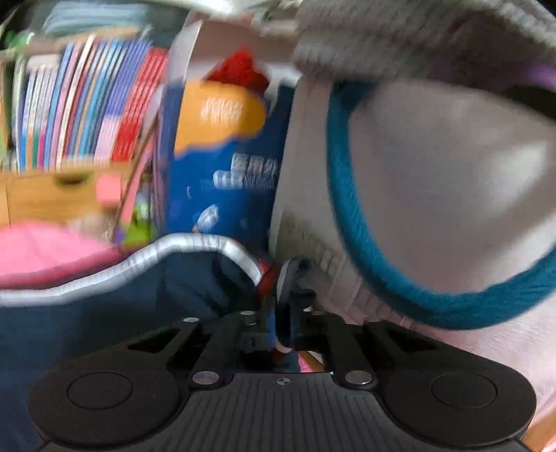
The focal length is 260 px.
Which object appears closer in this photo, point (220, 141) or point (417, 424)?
point (417, 424)

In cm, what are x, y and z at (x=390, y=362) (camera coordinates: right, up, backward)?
(3.0, -3.4, -6.3)

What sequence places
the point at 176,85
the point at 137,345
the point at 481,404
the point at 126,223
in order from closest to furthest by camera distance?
the point at 481,404
the point at 137,345
the point at 176,85
the point at 126,223

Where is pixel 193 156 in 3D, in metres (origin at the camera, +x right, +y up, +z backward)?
(-0.064, 0.061, -0.171)

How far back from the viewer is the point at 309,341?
86 millimetres

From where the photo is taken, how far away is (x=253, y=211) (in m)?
0.20

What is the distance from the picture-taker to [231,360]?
6.4 centimetres

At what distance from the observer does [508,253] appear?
0.07 m

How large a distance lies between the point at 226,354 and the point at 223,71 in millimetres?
201

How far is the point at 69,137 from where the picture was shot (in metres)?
0.28

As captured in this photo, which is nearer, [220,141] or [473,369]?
[473,369]

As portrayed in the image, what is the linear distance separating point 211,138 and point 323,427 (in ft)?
0.59

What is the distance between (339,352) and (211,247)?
0.455 ft

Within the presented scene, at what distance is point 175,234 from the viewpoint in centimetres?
18.5

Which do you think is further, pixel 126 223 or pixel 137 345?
pixel 126 223

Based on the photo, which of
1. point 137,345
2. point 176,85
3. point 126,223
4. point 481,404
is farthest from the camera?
point 126,223

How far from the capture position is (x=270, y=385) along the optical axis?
0.184 ft

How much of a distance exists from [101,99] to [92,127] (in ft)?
0.16

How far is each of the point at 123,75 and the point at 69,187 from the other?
20.1cm

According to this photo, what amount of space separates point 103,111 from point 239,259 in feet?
1.19

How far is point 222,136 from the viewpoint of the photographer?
17.6 cm

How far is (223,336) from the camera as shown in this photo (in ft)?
0.24

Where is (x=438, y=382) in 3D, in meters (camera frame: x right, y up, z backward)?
(0.038, -0.035, -0.050)
